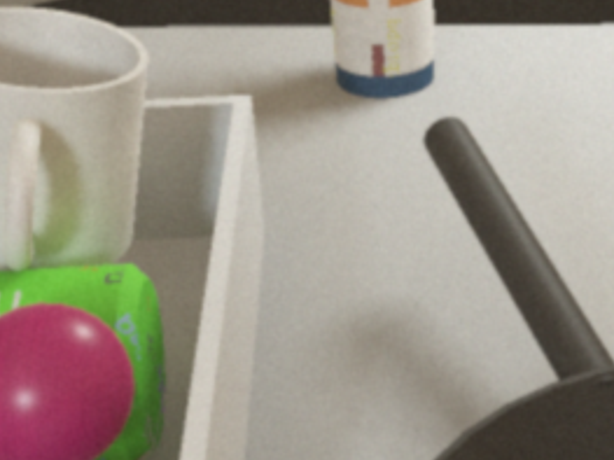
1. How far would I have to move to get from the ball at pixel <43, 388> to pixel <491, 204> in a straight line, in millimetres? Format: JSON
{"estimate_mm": 217}
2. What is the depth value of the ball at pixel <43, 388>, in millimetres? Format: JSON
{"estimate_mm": 431}
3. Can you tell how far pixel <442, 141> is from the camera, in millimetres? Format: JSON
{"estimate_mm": 605}
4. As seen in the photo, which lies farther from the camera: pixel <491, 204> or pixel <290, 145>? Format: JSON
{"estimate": "pixel <290, 145>"}
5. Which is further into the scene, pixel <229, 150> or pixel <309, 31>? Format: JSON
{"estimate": "pixel <309, 31>"}
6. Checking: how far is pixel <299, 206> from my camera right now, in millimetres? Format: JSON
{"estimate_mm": 708}
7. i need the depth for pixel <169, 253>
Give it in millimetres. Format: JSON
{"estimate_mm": 670}
